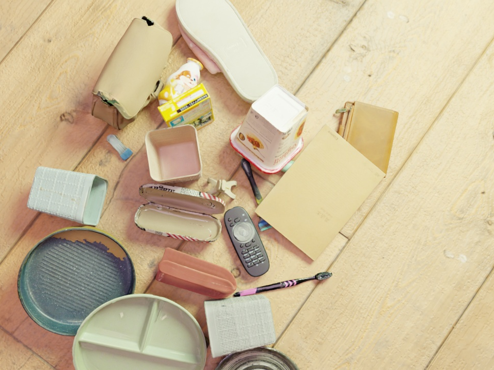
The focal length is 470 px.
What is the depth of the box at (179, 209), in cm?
86.0
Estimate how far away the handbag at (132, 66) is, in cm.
85.5
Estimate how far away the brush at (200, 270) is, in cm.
85.5
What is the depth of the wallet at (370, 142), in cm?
89.8
